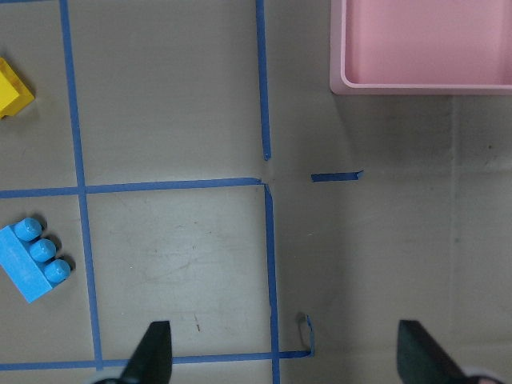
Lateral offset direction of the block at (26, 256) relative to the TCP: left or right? left
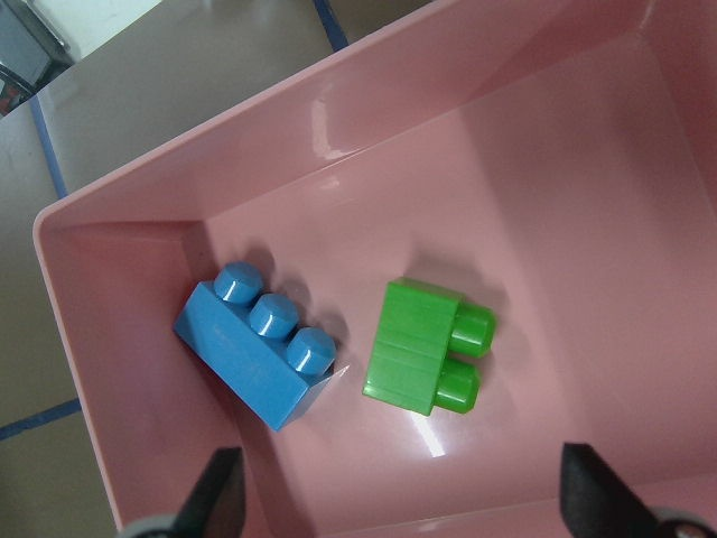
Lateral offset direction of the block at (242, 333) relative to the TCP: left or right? left
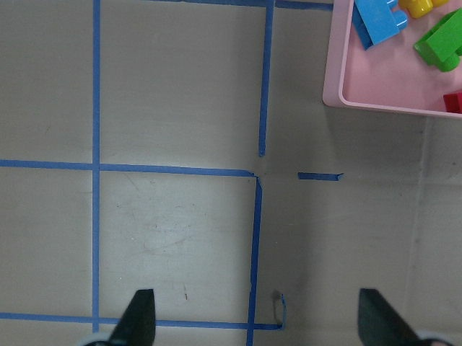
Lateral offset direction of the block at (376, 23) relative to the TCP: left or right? right
